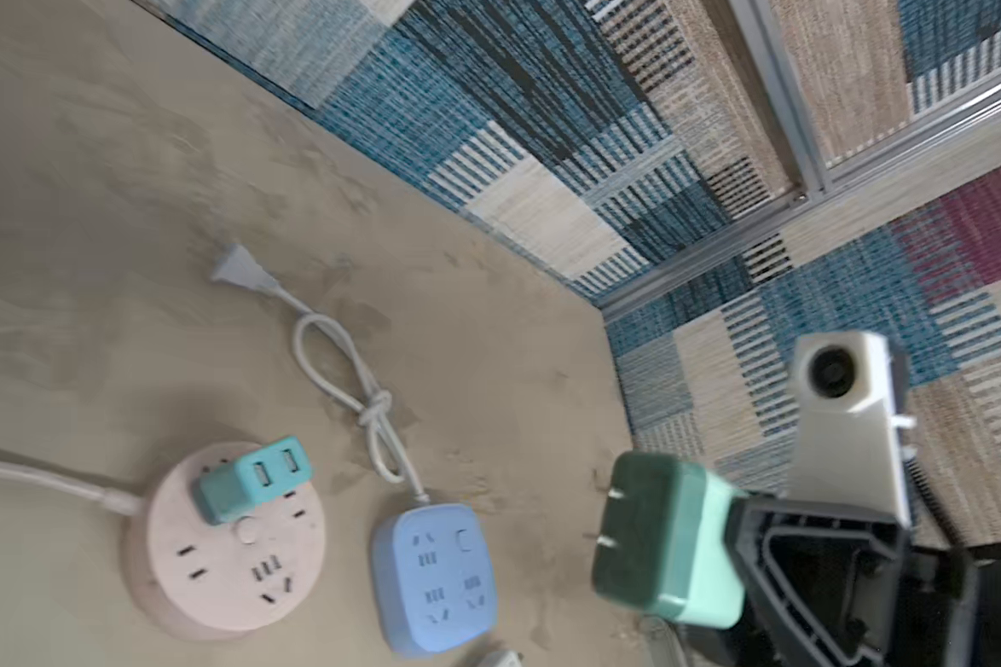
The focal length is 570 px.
The span of the plug at 663,552 from edge to edge is 3.8cm.
The plug at 663,552 is at a depth of 15.4cm.
